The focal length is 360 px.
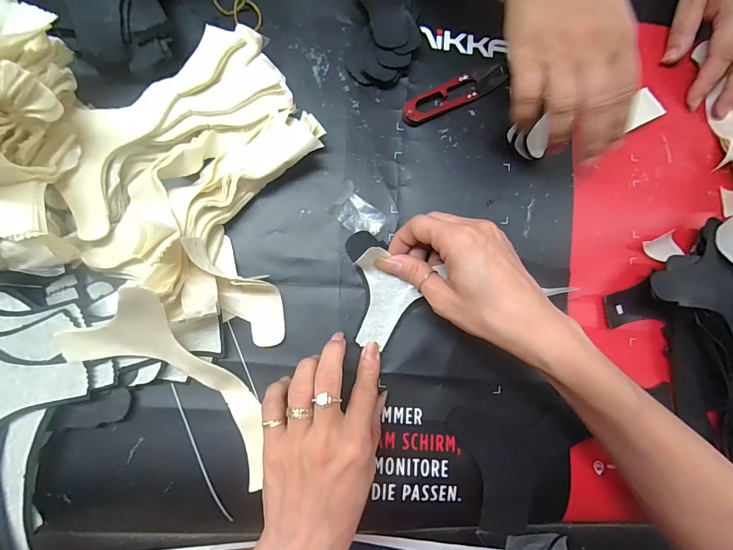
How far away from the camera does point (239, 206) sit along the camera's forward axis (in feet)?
0.905

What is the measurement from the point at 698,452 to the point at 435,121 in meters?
0.297

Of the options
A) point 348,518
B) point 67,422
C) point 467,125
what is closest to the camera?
point 348,518

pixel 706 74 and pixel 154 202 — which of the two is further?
pixel 706 74

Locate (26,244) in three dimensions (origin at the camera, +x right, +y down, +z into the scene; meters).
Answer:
(-0.208, -0.019, 0.223)

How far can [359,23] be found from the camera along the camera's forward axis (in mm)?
306

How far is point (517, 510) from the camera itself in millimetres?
284

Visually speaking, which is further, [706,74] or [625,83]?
[706,74]

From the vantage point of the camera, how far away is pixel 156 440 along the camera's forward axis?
0.264m

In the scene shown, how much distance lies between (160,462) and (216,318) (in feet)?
0.359

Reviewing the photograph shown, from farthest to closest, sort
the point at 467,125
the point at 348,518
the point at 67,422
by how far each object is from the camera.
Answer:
the point at 467,125
the point at 67,422
the point at 348,518

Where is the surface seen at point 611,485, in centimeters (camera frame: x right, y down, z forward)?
(20.1, 17.2, 29.8)

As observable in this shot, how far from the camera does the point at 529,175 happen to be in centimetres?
31.7

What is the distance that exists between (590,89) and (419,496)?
12.33 inches

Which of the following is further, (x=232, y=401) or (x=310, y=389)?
(x=232, y=401)

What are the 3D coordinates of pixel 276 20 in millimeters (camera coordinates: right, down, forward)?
(-75, -211, 302)

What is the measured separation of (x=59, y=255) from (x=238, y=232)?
11.3cm

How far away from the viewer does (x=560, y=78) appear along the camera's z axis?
0.242 m

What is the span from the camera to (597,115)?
244mm

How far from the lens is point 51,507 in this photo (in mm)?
251

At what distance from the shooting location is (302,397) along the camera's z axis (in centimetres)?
23.5

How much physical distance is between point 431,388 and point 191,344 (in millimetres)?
185

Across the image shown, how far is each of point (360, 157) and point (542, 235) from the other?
0.553 ft
